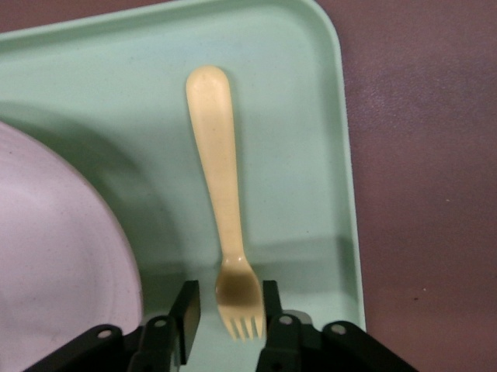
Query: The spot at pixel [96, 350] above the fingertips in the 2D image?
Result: nope
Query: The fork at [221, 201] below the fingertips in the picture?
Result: nope
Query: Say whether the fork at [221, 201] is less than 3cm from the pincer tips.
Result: nope
